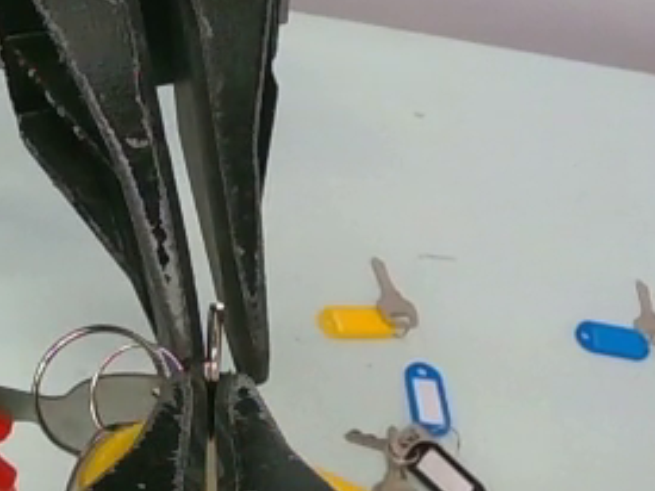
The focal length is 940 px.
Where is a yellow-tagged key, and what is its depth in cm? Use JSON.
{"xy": [348, 322], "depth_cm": 53.7}
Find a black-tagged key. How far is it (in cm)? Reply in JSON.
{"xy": [434, 465], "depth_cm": 48.2}
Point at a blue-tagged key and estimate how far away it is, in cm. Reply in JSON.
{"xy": [425, 382], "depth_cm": 52.3}
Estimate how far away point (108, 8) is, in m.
0.149
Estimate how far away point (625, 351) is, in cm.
57.0
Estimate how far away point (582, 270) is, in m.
0.613
